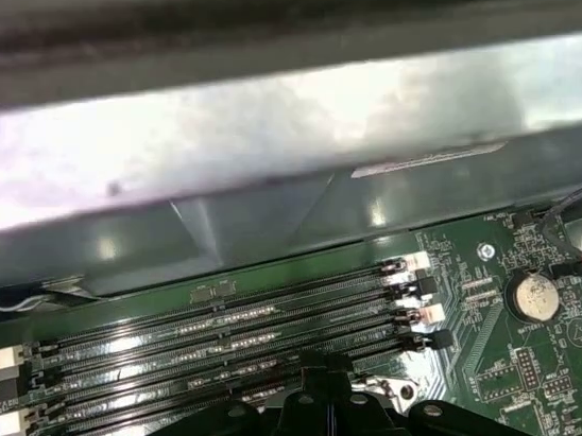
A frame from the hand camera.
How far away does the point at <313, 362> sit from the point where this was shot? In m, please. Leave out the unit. 0.15
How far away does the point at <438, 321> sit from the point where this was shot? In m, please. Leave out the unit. 0.16
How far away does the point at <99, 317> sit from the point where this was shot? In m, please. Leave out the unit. 0.16
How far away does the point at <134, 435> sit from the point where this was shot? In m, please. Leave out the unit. 0.16
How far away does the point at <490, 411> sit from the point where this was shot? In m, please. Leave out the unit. 0.17
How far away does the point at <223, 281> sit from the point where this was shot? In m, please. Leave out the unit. 0.17
